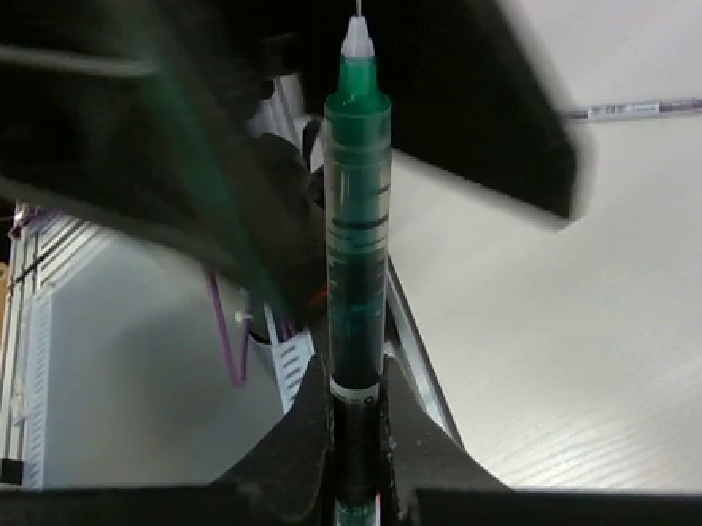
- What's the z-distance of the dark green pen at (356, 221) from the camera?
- 92 millimeters.
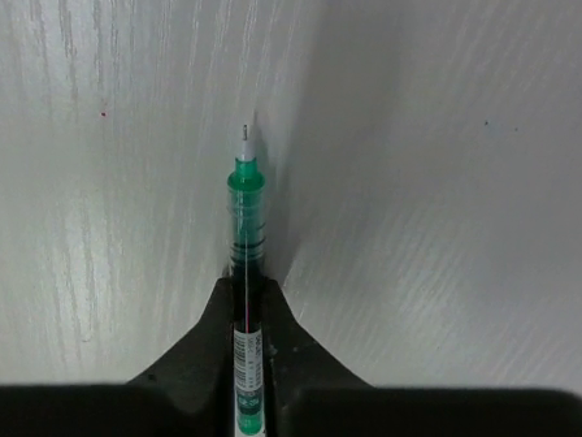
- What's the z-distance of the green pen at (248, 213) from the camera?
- 126 millimeters.
